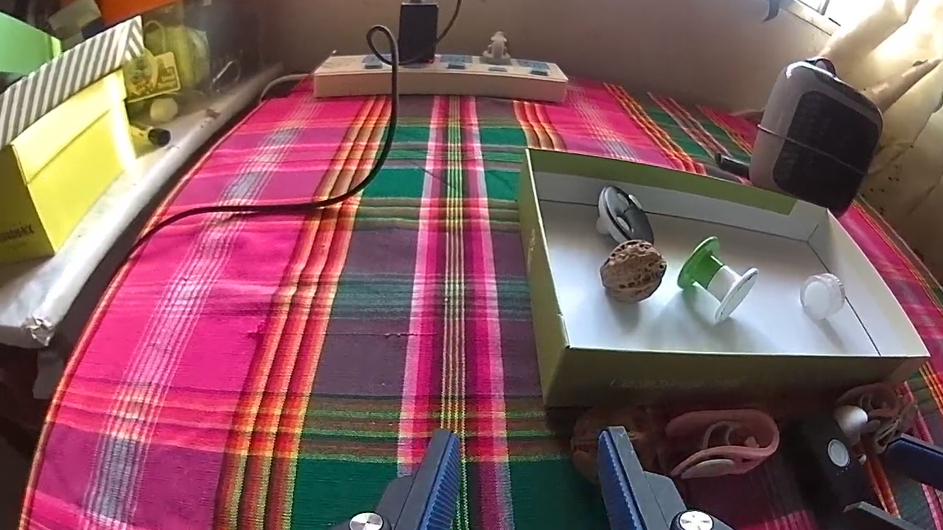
Question: Suppose a camera move to centre the walnut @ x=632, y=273 is too large. Which side of centre will the walnut end up on, right or left?
Answer: Left.

Question: Is the strip of image to the left of the walnut narrower than the strip to its right?
Answer: No.

